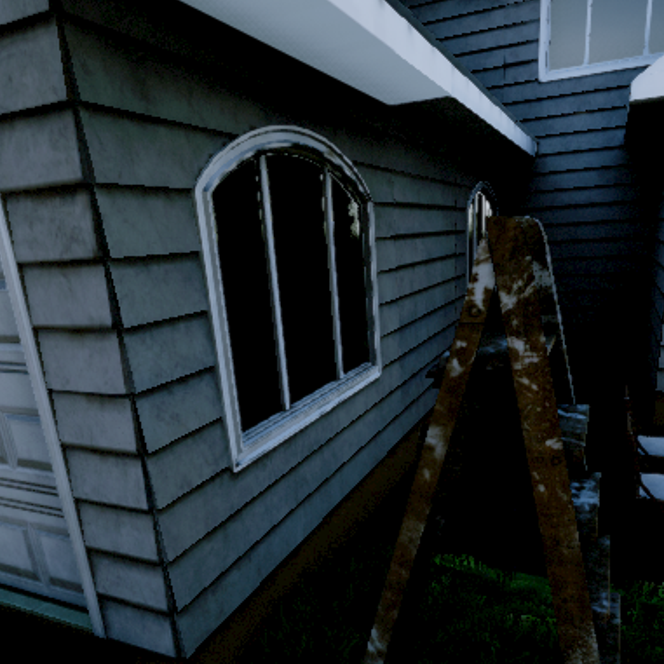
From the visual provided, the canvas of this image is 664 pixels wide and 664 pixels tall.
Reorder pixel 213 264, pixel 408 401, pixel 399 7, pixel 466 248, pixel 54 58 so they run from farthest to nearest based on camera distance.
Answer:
pixel 466 248 → pixel 408 401 → pixel 399 7 → pixel 213 264 → pixel 54 58

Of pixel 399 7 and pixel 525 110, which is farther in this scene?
pixel 525 110

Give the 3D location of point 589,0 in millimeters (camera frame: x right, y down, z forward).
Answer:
(3525, -4402, 8230)

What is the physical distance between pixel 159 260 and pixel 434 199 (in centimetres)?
393

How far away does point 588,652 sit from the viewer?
1.81 m

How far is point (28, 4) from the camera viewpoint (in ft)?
6.55

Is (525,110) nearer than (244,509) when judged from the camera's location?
No

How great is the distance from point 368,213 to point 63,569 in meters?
2.98

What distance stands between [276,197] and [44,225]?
51.9 inches

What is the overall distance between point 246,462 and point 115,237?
1239 millimetres

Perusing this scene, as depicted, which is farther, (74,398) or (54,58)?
(74,398)

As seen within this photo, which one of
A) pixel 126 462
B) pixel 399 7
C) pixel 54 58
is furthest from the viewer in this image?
pixel 399 7

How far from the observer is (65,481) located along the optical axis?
7.92ft

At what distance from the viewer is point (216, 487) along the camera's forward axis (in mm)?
2600

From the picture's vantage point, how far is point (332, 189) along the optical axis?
12.5 ft

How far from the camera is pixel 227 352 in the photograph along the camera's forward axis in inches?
105

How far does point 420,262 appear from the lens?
540cm

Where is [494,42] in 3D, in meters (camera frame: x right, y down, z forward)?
(2.39, -4.12, 8.81)

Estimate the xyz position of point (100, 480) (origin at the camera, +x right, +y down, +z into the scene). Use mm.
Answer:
(-977, 636, 2328)

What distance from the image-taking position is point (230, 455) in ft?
8.77

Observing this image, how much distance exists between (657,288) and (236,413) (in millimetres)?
5997

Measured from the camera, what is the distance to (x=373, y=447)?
14.4 ft

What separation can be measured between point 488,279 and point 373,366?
99.0 inches
